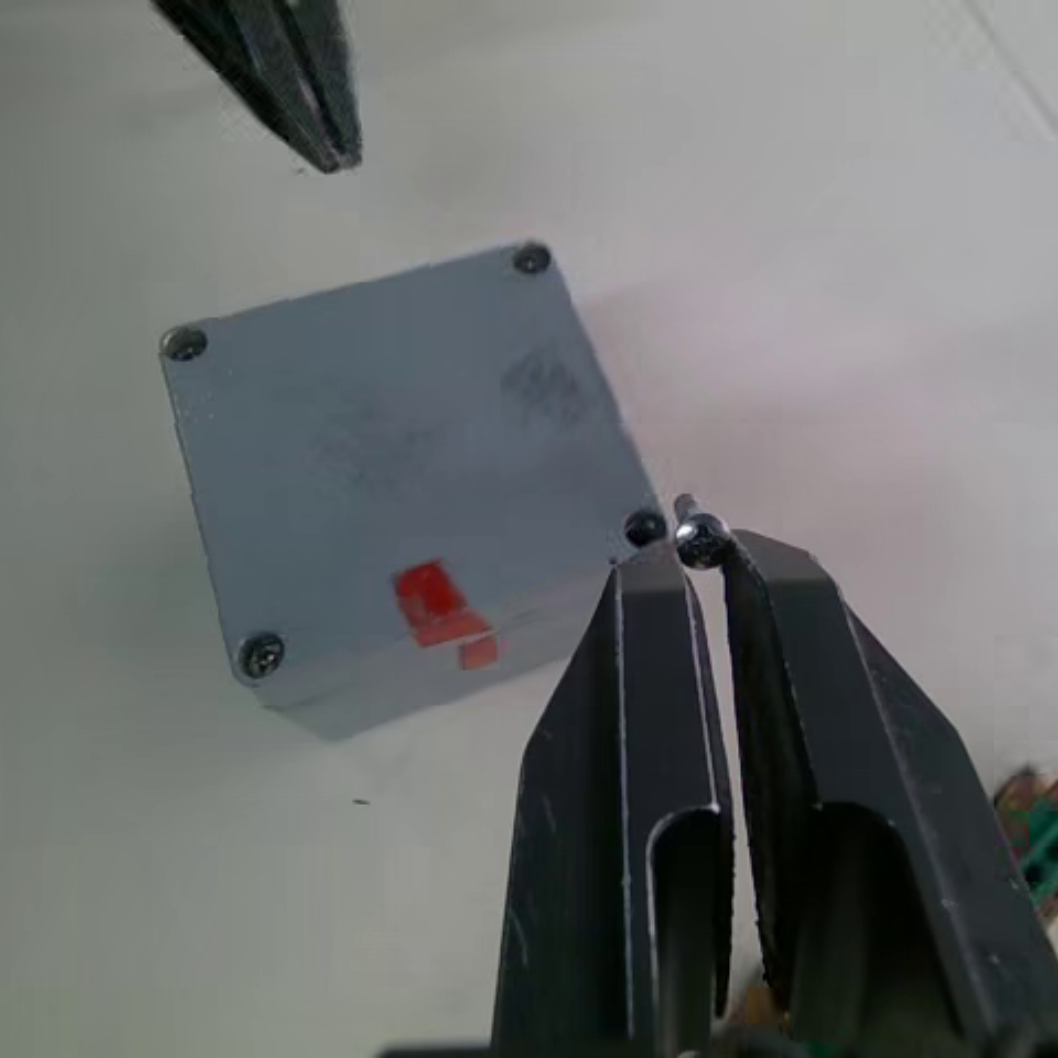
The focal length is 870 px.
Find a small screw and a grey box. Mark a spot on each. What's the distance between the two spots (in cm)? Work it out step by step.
Small screw: at (261, 651), depth ≈ 14.2 cm
Grey box: at (417, 479), depth ≈ 15.3 cm
Difference across the image ≈ 3.7 cm
Depth difference = 15.3 - 14.2 = 1.1 cm
Total distance = √(difference across the image² + depth difference²) = √(3.7² + 1.1²) = 3.9 cm
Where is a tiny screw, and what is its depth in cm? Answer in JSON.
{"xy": [532, 258], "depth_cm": 17.5}
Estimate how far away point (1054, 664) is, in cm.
20.1
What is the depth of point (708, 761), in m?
0.064
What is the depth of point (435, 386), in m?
0.161
